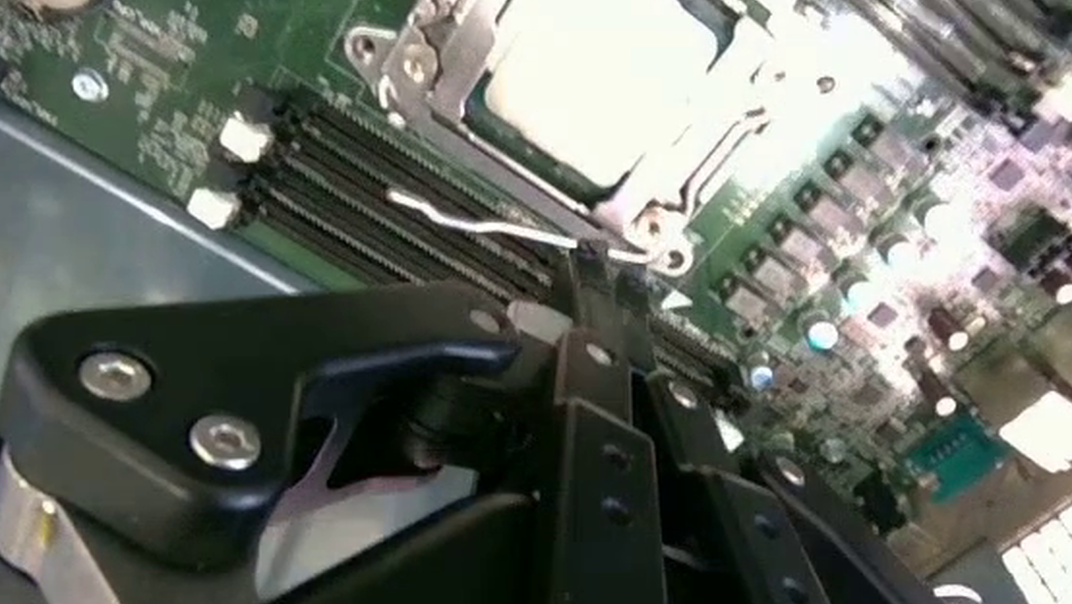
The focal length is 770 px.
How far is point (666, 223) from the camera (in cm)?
19.4
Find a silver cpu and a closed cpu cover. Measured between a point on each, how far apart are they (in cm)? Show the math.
Silver cpu: pixel (587, 55), depth ≈ 17.2 cm
Closed cpu cover: pixel (426, 55), depth ≈ 17.5 cm
Difference across the image ≈ 3.6 cm
Depth difference = 17.5 - 17.2 = 0.3 cm
Straight-line distance = √(difference across the image² + depth difference²) = √(3.6² + 0.3²) = 3.6 cm
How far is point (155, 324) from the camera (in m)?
0.082
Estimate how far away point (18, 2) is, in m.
0.172
